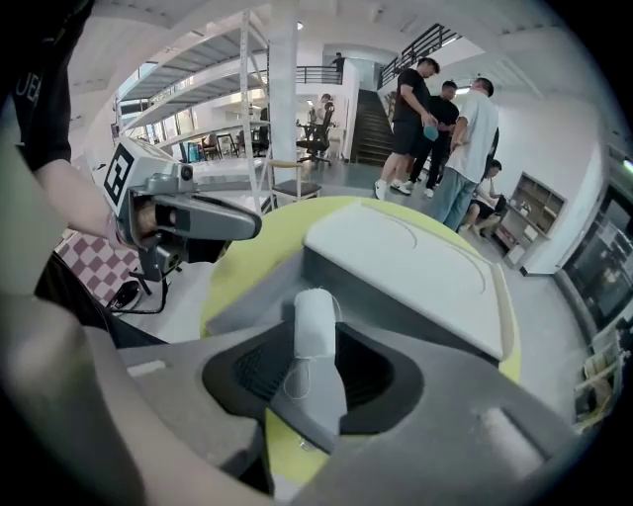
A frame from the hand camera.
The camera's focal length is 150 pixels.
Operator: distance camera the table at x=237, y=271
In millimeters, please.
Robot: 241 millimeters.
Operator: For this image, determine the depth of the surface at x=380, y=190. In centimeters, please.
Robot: 170.5 centimeters.
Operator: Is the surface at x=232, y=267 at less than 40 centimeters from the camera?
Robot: Yes.
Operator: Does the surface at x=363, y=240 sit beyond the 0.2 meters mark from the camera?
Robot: No.
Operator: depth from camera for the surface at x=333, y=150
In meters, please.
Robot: 3.675 meters.
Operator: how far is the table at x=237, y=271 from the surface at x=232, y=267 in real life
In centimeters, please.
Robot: 1.5 centimeters.
